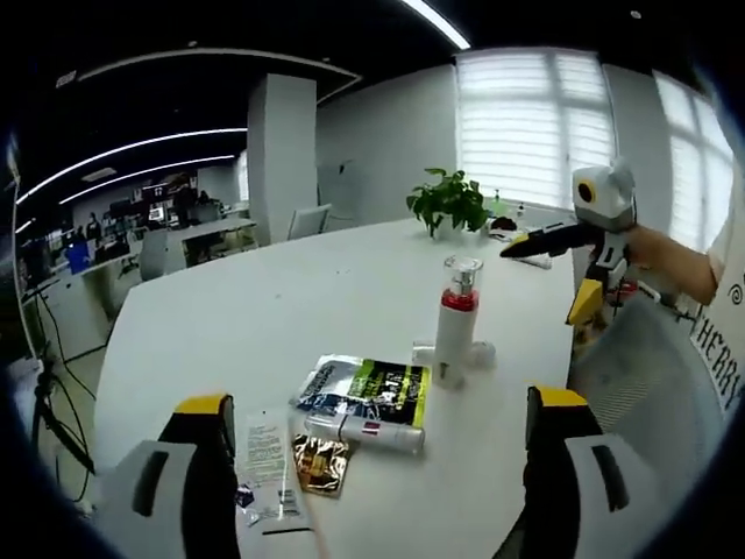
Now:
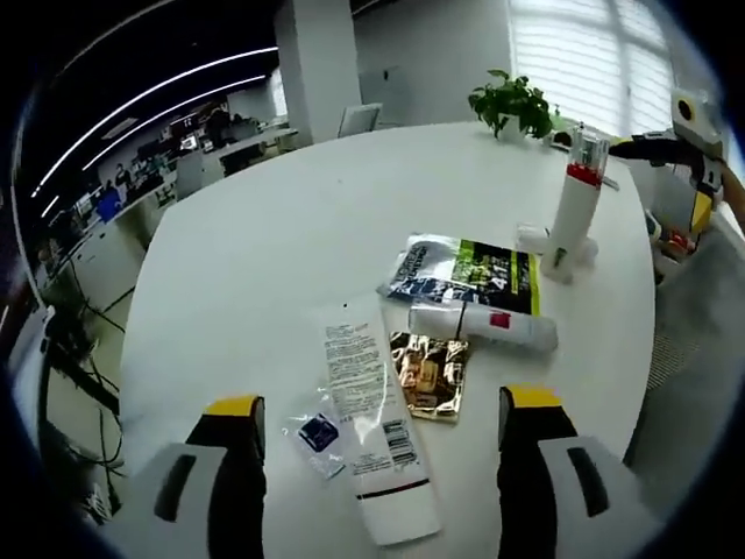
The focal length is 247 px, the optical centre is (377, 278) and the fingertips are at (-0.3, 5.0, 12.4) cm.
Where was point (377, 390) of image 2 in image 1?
[277, 470]
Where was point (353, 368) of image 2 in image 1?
[264, 455]
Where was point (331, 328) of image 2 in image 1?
[252, 428]
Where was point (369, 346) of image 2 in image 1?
[275, 442]
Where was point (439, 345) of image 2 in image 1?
[328, 445]
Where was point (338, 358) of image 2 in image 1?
[255, 448]
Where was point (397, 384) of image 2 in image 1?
[292, 468]
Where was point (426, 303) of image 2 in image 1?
[319, 415]
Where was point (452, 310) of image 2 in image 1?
[334, 422]
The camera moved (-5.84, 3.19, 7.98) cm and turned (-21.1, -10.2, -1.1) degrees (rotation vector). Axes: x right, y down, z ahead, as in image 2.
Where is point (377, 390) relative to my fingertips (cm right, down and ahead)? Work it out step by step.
In image 1: (277, 470)
Lens distortion: too large to triangulate
Depth by eye ~ 13.9 cm
Right of the camera ~ 0.0 cm
Down from the camera ~ 6.8 cm
From the fingertips = (right, down, depth) - fingertips = (0.0, 6.8, 13.9) - (-0.3, 5.0, 12.4) = (0.3, 1.8, 1.5) cm
Between the fingers? maybe
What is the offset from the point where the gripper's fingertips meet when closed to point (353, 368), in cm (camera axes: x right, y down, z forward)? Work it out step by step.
In image 1: (264, 455)
Lens distortion: too large to triangulate
Depth by eye ~ 15.4 cm
Right of the camera ~ -1.6 cm
Down from the camera ~ 5.9 cm
From the fingertips = (right, down, depth) - fingertips = (-1.6, 5.9, 15.4) - (-0.3, 5.0, 12.4) = (-1.3, 0.9, 3.0) cm
Between the fingers? no
